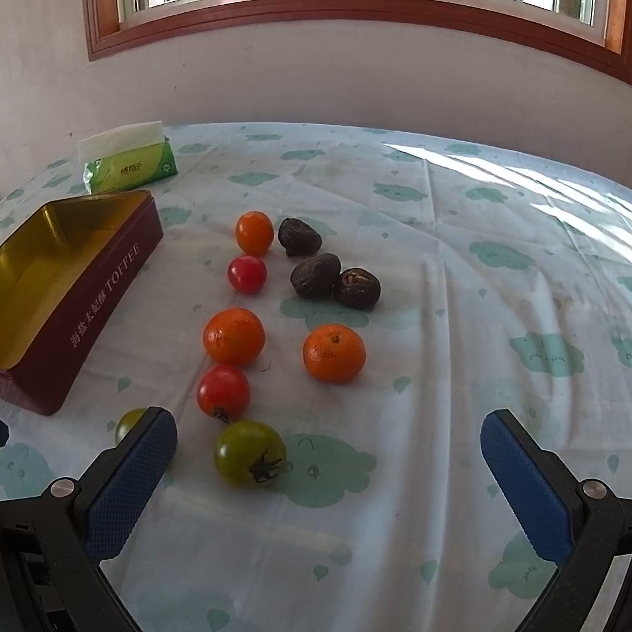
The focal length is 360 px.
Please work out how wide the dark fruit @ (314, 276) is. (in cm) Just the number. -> 3.7
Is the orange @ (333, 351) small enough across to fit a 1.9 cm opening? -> no
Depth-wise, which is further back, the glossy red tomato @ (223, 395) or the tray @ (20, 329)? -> tray
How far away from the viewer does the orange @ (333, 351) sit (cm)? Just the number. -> 21.1
